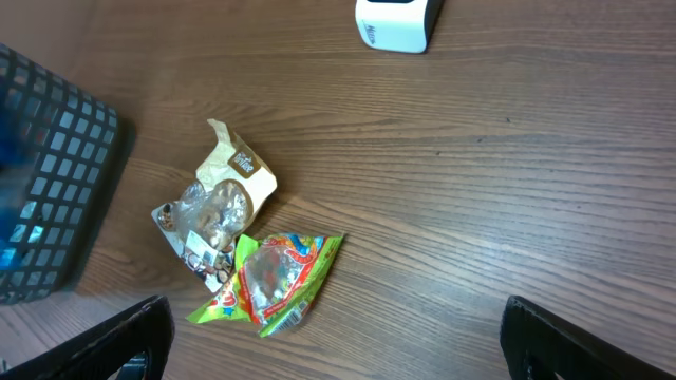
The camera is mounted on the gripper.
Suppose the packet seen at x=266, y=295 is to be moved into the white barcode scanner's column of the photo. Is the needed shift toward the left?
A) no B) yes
A

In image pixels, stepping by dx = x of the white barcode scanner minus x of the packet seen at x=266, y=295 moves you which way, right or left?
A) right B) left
A

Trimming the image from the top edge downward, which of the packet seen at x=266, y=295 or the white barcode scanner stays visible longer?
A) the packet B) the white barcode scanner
A

